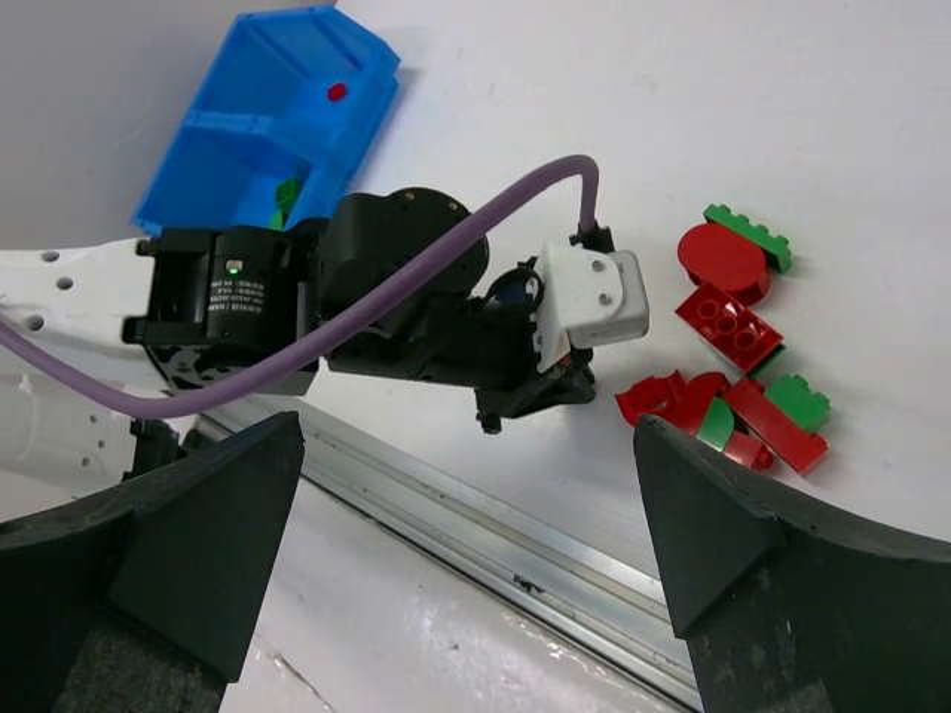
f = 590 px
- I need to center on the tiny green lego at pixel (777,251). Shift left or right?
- Right.
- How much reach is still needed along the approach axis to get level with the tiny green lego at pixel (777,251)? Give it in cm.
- 21.4 centimetres.
